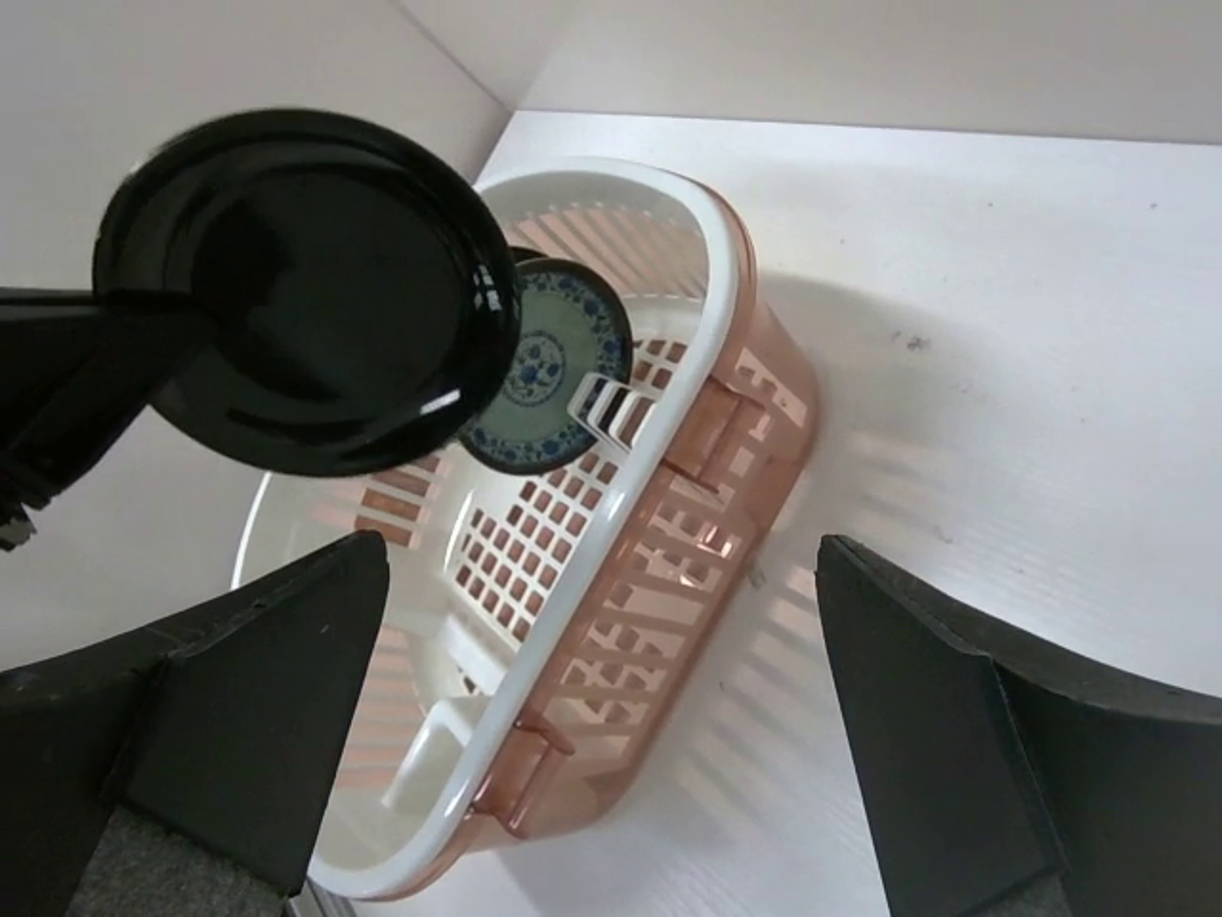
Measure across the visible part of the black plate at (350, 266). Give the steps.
True size ≈ 14.5 cm
Edge pixels: (225, 118), (401, 463)
Size in pixels = √((401 - 225)² + (463 - 118)²) = 387 px
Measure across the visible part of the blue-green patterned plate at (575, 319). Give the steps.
True size ≈ 14.9 cm
Edge pixels: (523, 474), (590, 269)
Size in pixels = √((590 - 523)² + (474 - 269)²) = 216 px
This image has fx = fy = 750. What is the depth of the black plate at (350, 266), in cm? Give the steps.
Distance = focal length × true size / size in pixels = 750 × 14.5 / 387 = 28.1 cm
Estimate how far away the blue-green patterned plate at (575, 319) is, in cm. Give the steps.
Distance = focal length × true size / size in pixels = 750 × 14.9 / 216 = 51.7 cm
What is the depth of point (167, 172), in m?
0.243
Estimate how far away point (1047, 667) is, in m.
0.081
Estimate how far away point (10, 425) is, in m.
0.238
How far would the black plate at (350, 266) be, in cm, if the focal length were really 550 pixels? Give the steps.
Distance = focal length × true size / size in pixels = 550 × 14.5 / 387 = 20.6 cm
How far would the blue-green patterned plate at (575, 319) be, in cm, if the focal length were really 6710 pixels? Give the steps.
Distance = focal length × true size / size in pixels = 6710 × 14.9 / 216 = 462.9 cm
